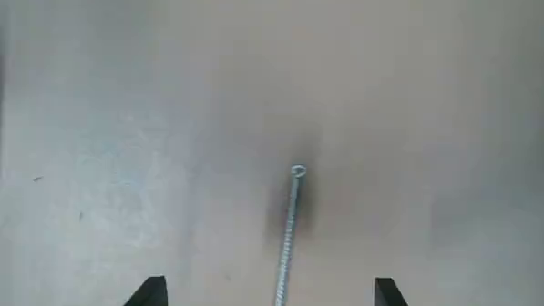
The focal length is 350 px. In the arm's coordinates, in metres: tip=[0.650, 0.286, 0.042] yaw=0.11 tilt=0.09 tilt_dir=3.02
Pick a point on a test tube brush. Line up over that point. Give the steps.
Test tube brush: at (284, 249)
Where the gripper would land: (283, 251)
Offset right in the image ≈ 0.000 m
Offset up in the image ≈ 0.001 m
Image right, in the arm's axes = (cos(yaw), sin(yaw)) = (cos(0.11), sin(0.11)) = (0.994, 0.110)
Image up, in the arm's axes = (-sin(yaw), cos(yaw)) = (-0.110, 0.994)
Move = offset right * image right + offset up * image up = 0.000 * (0.994, 0.110) + 0.001 * (-0.110, 0.994) = (0.000, 0.001) m
Goal = tip + move = (0.650, 0.286) + (0.000, 0.001) = (0.650, 0.287) m
Length of the move = sqrt(0.000^2 + 0.001^2) = 0.001 m
Lined up already (within 0.02 m)? 0.001 < 0.02, so yes
